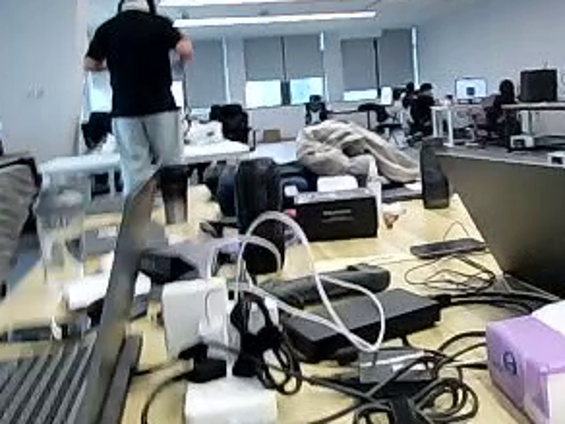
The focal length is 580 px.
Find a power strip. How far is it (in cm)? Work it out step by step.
Pixel: (225, 409)
Opposite edges: (184, 411), (275, 404)
Apparent size = √((275 − 184)² + (411 − 404)²) = 91 px
Physical size ≈ 8.8 cm
Distance = focal length × physical size / apparent size = 580 × 8.8 / 91 = 56.1 cm
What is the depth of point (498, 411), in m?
0.574
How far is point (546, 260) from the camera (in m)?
0.817
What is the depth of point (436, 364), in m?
0.633
